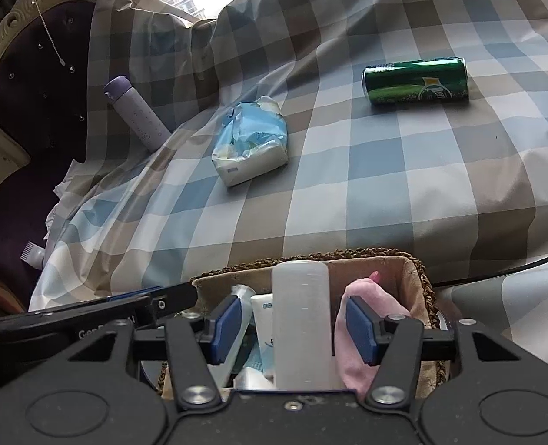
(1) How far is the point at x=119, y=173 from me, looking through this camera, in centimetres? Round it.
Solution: About 64 cm
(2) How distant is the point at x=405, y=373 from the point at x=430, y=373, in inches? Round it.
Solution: About 6 in
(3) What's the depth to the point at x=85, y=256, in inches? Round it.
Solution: About 18 in
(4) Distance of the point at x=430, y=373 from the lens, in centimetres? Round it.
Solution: About 17 cm
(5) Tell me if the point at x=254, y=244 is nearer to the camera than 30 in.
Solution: Yes
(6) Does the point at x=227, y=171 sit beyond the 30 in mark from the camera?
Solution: No
